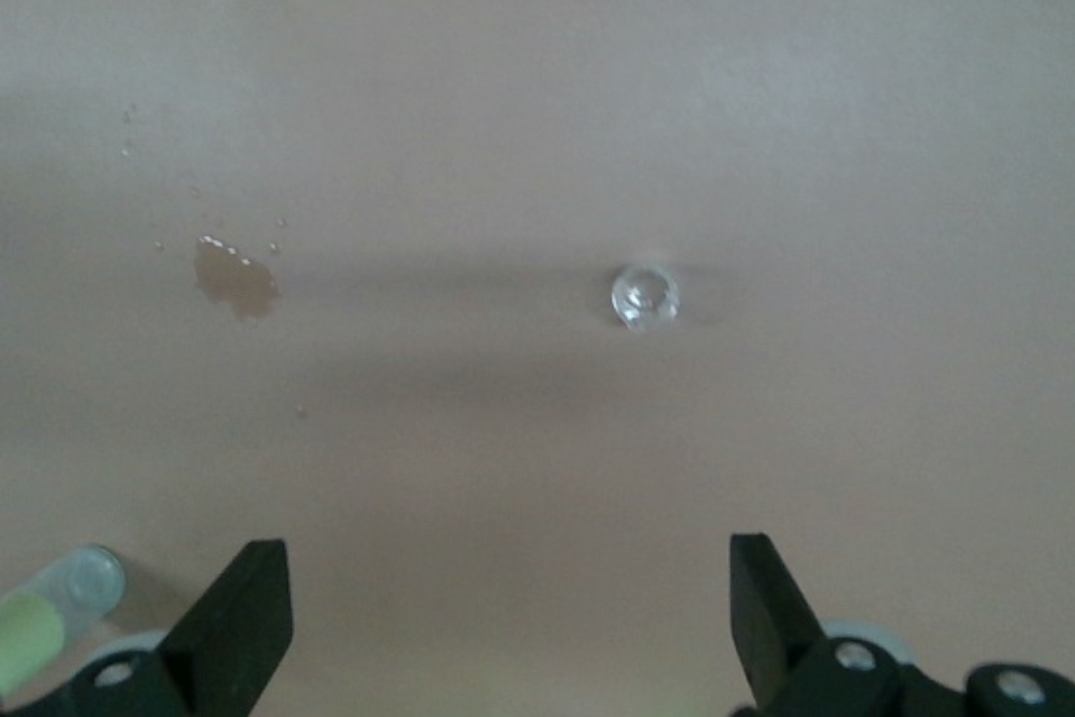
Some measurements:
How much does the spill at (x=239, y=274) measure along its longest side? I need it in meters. Roughly 0.086 meters.
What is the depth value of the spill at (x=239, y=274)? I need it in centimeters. The camera is 68.7 centimeters from the spill at (x=239, y=274).
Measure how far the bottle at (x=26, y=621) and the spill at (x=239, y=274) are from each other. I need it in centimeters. I'd say 34.8 centimeters.
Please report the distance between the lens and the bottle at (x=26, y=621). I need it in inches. It's 25.4 inches away.
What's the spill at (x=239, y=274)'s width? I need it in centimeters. Around 5.2 centimeters across.
